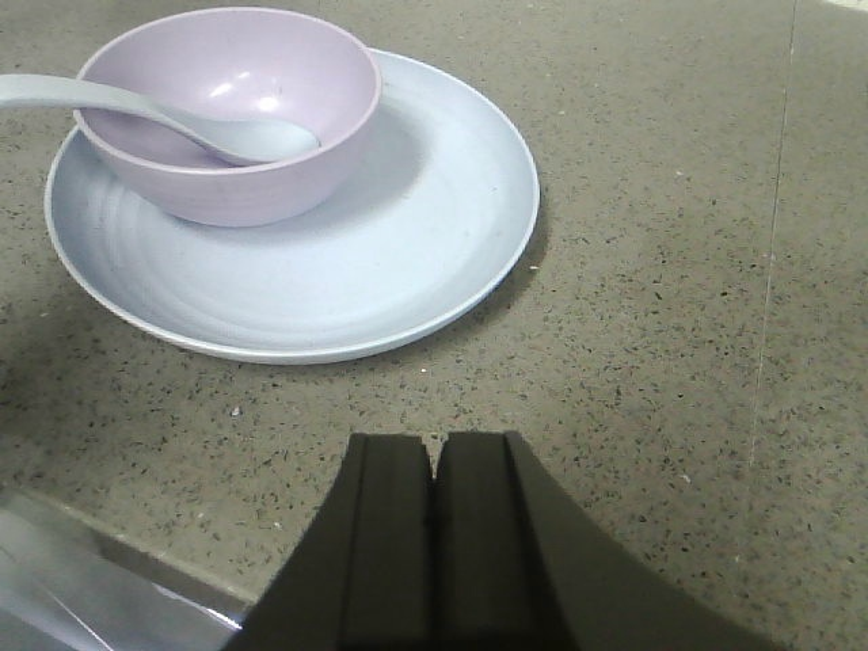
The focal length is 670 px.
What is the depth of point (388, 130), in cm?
37.4
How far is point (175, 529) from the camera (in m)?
0.229
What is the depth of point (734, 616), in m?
0.229
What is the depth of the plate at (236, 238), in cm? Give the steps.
Actual span ≈ 20.8 cm
Opposite edges: (77, 280), (532, 162)
Span in the image = sqrt((532 - 77)^2 + (280 - 162)^2) = 470 px
Depth = focal length * actual span / span in the image = 670 * 20.8 / 470 = 29.7 cm
